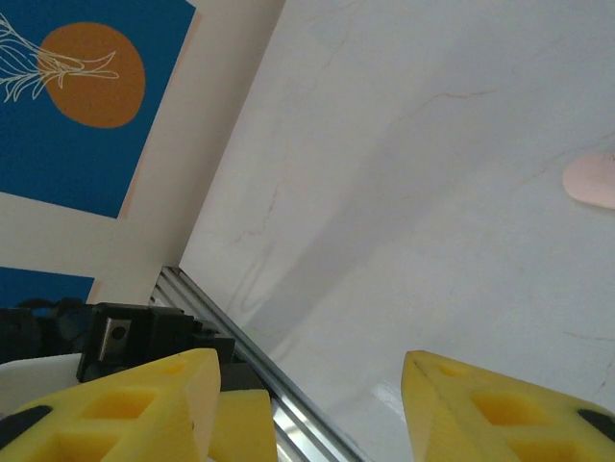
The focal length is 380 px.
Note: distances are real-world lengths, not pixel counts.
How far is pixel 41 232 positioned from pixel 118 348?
60.3 centimetres

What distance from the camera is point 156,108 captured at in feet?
2.255

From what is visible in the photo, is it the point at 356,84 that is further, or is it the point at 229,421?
the point at 356,84

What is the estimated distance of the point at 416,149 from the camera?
17.93 inches

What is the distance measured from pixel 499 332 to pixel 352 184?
0.253m

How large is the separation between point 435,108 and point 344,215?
173 mm

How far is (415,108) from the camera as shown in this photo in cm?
46.9

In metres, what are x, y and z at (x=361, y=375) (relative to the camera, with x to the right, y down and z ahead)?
(0.067, 0.171, 0.438)

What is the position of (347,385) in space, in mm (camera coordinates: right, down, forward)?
(51, 186, 448)

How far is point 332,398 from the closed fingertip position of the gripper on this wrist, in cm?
40.4

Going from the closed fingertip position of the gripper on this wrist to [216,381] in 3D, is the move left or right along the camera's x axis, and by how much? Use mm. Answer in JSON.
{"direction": "left", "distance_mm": 23}

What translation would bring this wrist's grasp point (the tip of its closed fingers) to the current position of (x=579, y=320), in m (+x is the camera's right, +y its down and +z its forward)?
(0.230, 0.043, 0.220)

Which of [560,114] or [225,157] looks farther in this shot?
[225,157]

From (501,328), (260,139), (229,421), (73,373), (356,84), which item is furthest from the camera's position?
(260,139)

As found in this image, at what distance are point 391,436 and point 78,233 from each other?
1.997 ft

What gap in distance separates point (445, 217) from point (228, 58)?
55.6cm

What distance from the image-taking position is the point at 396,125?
0.483 metres

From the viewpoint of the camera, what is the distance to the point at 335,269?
0.498 metres

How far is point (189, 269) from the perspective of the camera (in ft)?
2.418

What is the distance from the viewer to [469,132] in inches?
16.34

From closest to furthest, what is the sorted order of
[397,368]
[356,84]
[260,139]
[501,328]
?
[501,328] → [397,368] → [356,84] → [260,139]

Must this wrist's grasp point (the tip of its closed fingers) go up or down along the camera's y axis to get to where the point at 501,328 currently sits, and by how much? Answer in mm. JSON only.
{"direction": "down", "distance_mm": 59}

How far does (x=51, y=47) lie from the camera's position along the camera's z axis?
1.848 feet

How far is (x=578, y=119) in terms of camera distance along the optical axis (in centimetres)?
34.6

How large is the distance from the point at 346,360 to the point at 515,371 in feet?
0.612

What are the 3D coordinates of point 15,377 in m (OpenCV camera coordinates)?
(-0.115, 0.059, 0.148)

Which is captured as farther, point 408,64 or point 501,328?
point 408,64
